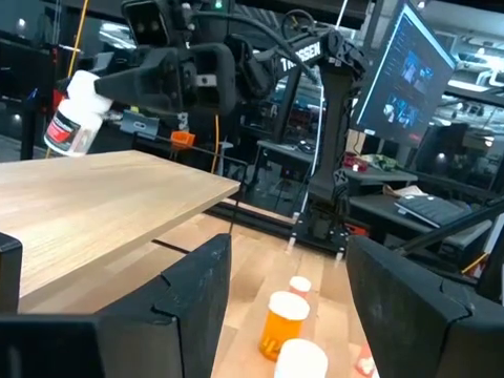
In gripper coordinates, the vertical delta from the gripper's pointing axis to the white cap near (302, 358) is 16.6 cm down.
The off-center distance of the white cap near (302, 358) from the gripper centerline is 2.4 cm right.
To be level with the white cap near (302, 358), the gripper must still advance 11.6 cm.
